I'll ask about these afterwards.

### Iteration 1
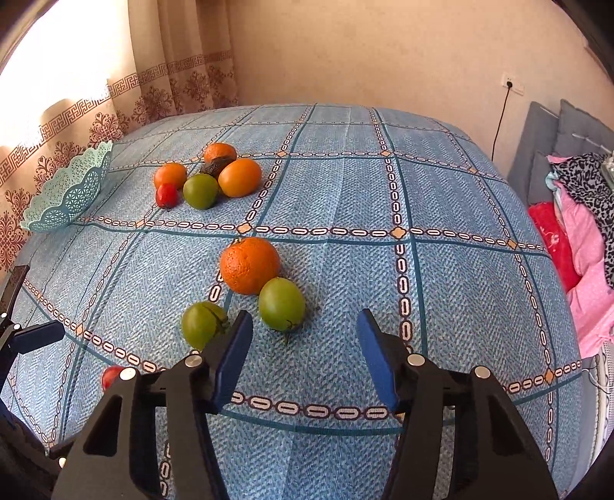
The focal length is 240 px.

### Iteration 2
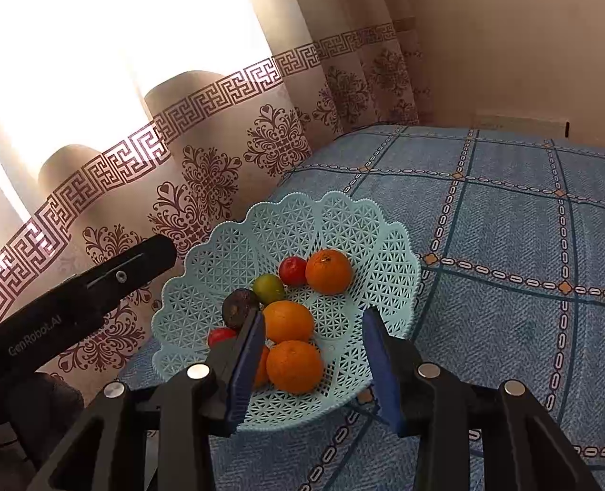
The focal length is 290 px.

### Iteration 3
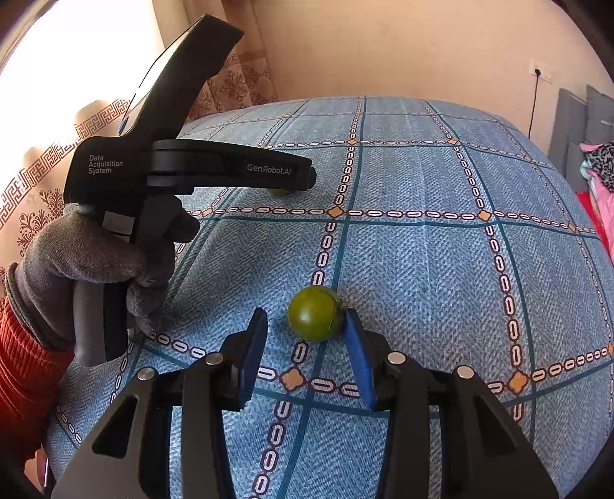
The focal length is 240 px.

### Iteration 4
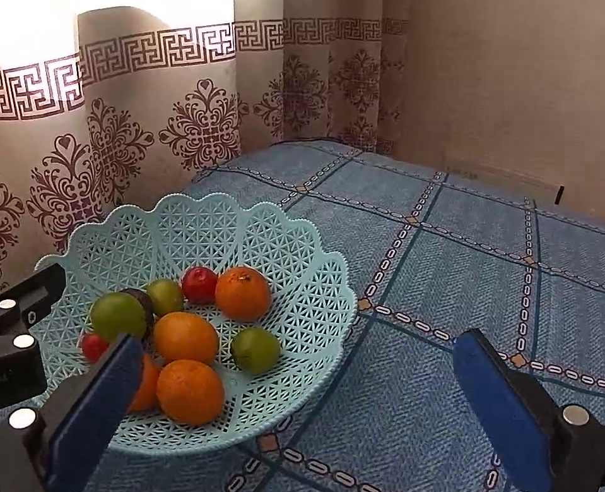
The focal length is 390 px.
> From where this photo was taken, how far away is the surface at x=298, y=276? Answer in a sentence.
That's 28.4cm.
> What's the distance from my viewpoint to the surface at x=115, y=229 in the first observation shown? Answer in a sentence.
I'd say 21.0cm.
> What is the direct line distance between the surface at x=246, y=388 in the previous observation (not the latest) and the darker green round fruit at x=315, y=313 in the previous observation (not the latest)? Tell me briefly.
5.1cm or so.
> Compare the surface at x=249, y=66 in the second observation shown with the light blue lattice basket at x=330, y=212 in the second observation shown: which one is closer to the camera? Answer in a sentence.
The light blue lattice basket at x=330, y=212 in the second observation shown is closer.
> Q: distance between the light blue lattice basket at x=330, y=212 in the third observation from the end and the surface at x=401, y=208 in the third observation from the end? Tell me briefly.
About 8.2cm apart.
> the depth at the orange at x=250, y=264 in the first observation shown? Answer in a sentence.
I'd say 13.6cm.
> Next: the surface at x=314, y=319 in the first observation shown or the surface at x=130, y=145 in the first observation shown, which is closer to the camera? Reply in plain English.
The surface at x=314, y=319 in the first observation shown, I think.
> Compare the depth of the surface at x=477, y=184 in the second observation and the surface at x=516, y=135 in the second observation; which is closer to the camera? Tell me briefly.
Looks like the surface at x=477, y=184 in the second observation.
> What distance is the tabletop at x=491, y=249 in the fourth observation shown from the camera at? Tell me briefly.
Estimated at 35.5cm.
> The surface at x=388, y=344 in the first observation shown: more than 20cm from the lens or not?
No
